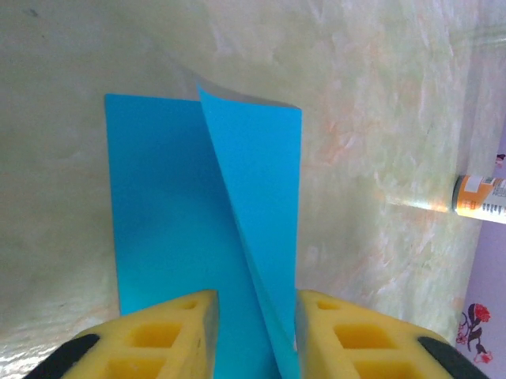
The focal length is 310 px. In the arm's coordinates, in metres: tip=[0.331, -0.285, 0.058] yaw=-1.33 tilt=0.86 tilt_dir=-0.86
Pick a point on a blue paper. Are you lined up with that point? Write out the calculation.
Blue paper: at (167, 220)
Where the gripper would land if lowered straight down: (185, 252)
Error right in the picture ≈ -0.008 m
Error up in the picture ≈ 0.014 m
Picture right, in the arm's axes = (cos(yaw), sin(yaw)) = (cos(-1.33), sin(-1.33)) = (0.238, -0.971)
Picture up, in the arm's axes = (-sin(yaw), cos(yaw)) = (0.971, 0.238)
Move = error right * picture right + error up * picture up = -0.008 * (0.238, -0.971) + 0.014 * (0.971, 0.238) = (0.012, 0.011) m
Target = tip + move = (0.331, -0.285) + (0.012, 0.011) = (0.343, -0.274) m
Distance to move = sqrt(0.012^2 + 0.011^2) = 0.016 m
Lined up (within 0.02 m)? 0.016 < 0.02, so yes
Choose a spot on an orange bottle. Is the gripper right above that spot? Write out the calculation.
Orange bottle: at (477, 195)
Where the gripper would land if lowered straight down: (185, 252)
Error right in the picture ≈ 0.385 m
Error up in the picture ≈ -0.019 m (measured parallel to the ground, though from here the point appears above the landing spot)
Picture right, in the arm's axes = (cos(yaw), sin(yaw)) = (cos(-1.33), sin(-1.33)) = (0.238, -0.971)
Picture up, in the arm's axes = (-sin(yaw), cos(yaw)) = (0.971, 0.238)
Move = error right * picture right + error up * picture up = 0.385 * (0.238, -0.971) + (-0.019) * (0.971, 0.238) = (0.073, -0.378) m
Target = tip + move = (0.331, -0.285) + (0.073, -0.378) = (0.404, -0.663) m
Distance to move = sqrt(0.073^2 + (-0.378)^2) = 0.385 m
Lined up (within 0.02 m)? 0.385 >= 0.02, so no
